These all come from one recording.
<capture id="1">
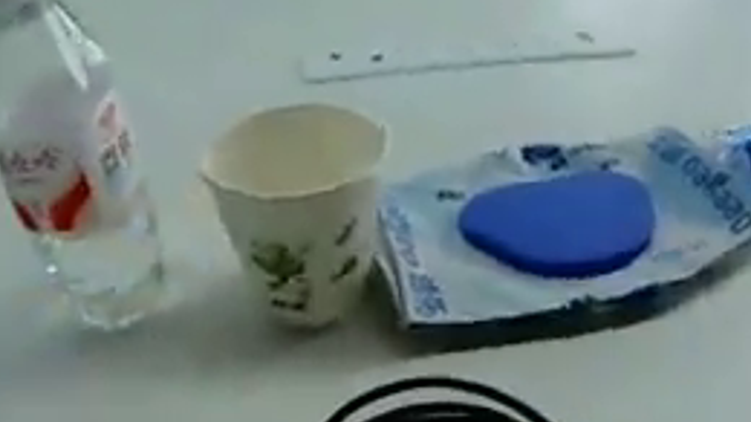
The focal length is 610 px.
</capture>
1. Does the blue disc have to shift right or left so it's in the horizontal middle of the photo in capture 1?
left
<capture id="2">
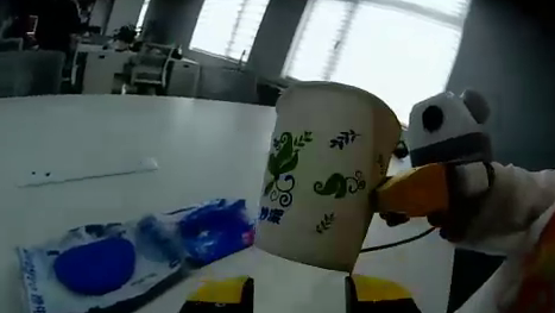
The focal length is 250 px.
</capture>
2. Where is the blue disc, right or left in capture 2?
left
